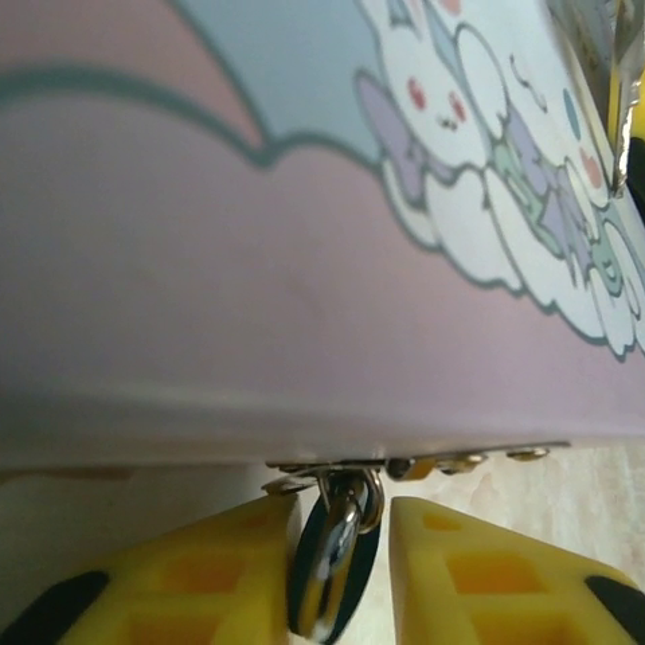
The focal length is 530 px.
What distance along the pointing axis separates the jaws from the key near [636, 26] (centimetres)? 2.3
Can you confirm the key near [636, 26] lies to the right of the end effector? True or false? true
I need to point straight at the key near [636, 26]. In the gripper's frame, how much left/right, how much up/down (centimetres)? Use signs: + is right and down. 4.4, -7.8
